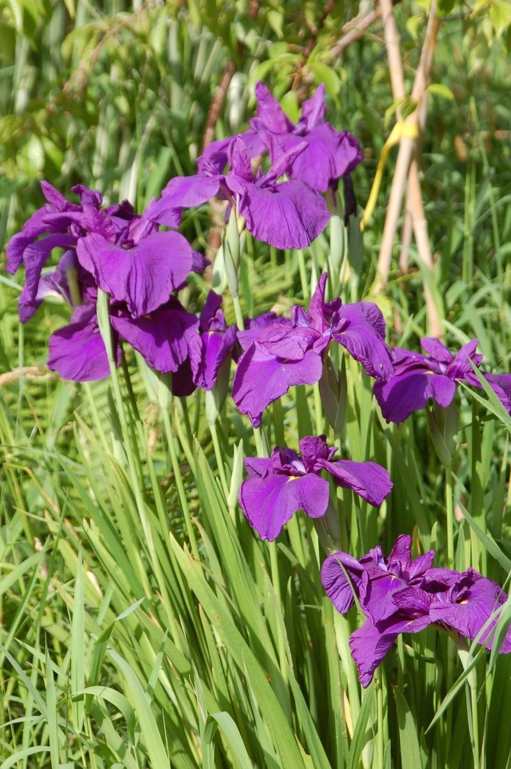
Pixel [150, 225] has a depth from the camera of 92 cm.
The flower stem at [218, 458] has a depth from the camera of 98 cm.
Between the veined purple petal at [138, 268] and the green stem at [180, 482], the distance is 19 cm.
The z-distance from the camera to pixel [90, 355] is 93 cm.
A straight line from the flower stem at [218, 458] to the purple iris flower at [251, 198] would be 22 cm long.
